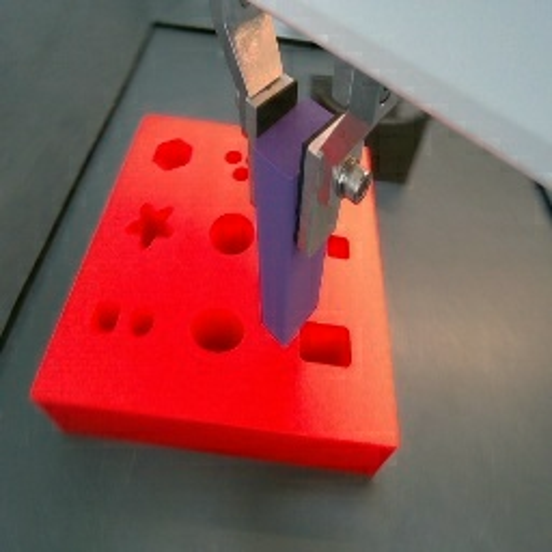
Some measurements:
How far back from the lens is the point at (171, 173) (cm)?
30.3 centimeters
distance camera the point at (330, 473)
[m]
0.242 meters
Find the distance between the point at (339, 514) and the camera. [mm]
230 millimeters
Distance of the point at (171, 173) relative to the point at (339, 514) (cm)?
24.7 centimeters
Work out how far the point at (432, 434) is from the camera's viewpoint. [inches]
10.2 inches
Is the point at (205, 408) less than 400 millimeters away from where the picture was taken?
yep
